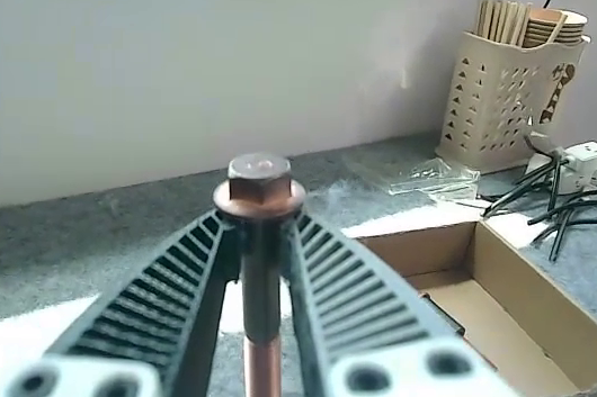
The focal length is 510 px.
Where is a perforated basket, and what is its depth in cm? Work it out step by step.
Position in the image: (507, 88)
Endpoints: (491, 171), (523, 49)
Size in pixels = sqrt((523 - 491)**2 + (171 - 49)**2) = 126 px
Physical size ~ 15.0 cm
Distance from the camera = focal length * physical size / size in pixels = 510 * 15.0 / 126 = 60.7 cm
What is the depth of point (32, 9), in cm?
41.2
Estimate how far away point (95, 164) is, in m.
0.492
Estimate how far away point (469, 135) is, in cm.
59.6
